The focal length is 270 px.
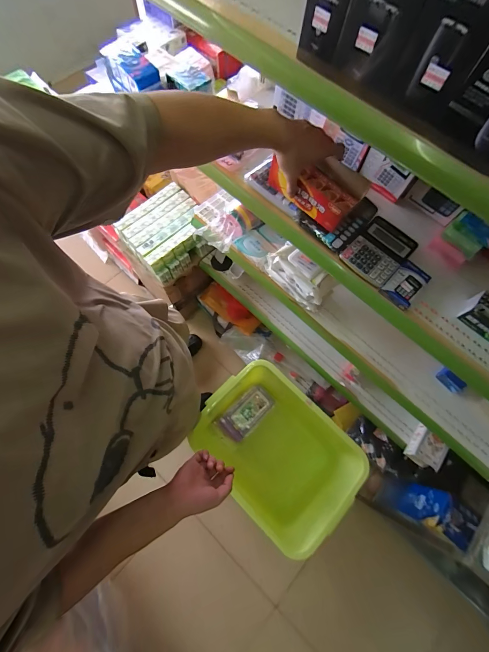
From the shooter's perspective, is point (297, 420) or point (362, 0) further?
point (297, 420)

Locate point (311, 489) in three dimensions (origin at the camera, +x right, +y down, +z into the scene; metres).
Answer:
(0.272, 0.658, 1.105)

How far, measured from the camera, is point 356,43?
1.067 feet

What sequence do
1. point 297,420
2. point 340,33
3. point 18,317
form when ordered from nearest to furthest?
point 18,317 < point 340,33 < point 297,420

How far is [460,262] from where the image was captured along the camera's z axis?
1.999 feet

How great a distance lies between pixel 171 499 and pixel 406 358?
2.424ft

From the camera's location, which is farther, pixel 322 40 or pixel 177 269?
pixel 177 269

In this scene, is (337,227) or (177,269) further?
(177,269)

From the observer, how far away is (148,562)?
132.1 cm

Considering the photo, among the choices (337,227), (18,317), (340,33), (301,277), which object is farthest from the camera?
(301,277)

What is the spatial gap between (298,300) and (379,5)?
0.62 m

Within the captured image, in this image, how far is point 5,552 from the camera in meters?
0.20

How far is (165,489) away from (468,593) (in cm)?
146.6

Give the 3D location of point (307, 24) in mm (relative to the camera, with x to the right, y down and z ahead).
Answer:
(81, -384, 350)

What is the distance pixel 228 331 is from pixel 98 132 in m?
1.23

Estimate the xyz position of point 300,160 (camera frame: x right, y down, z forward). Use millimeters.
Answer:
(101, -300, 497)

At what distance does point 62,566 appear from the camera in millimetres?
388

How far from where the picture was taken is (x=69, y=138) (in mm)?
252

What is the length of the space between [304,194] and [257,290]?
651 millimetres

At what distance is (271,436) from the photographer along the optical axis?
132.4cm

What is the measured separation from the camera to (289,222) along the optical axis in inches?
24.71

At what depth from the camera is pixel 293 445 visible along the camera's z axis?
1.26 metres

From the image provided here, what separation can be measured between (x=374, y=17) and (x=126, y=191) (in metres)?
0.34
